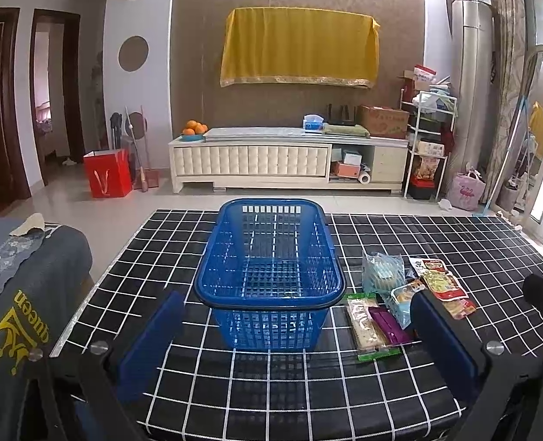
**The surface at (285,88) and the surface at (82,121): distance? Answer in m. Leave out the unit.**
2.60

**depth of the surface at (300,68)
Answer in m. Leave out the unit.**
1.68

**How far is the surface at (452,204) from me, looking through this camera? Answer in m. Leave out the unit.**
1.67

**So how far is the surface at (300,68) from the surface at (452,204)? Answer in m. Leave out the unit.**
1.52

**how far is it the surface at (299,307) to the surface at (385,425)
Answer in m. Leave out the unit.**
0.19

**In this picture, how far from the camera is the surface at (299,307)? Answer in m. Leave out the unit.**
0.27

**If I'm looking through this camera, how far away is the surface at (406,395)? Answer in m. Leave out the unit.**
0.26

